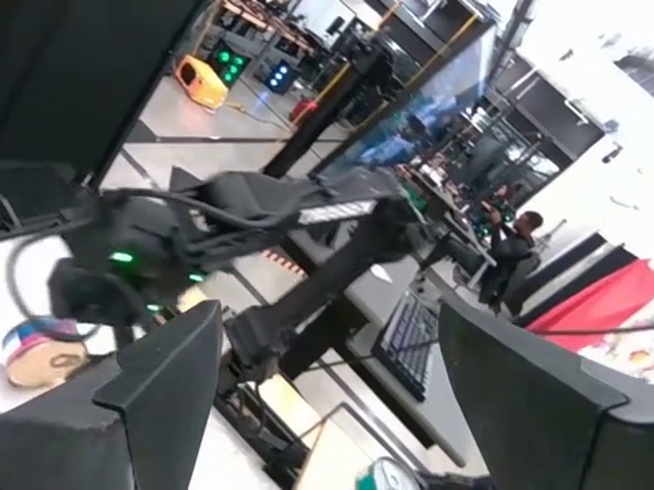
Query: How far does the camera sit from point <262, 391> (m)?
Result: 0.742 meters
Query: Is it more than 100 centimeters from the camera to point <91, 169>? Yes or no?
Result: yes
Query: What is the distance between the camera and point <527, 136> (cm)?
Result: 470.5 centimeters
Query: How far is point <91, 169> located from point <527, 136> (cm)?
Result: 431.3 centimeters
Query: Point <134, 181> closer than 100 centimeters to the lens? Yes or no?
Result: no
